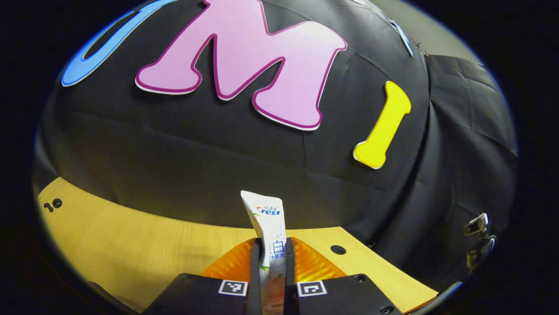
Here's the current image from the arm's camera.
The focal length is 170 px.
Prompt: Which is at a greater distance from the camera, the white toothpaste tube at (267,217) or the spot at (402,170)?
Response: the spot at (402,170)

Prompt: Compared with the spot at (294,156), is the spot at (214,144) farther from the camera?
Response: no

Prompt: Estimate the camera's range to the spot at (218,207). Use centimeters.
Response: 33.2 cm

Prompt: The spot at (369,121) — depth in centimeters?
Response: 38.4 cm

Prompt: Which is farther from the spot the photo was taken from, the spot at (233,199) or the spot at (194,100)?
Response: the spot at (233,199)

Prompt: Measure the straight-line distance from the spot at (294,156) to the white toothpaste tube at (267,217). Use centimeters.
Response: 22.5 cm

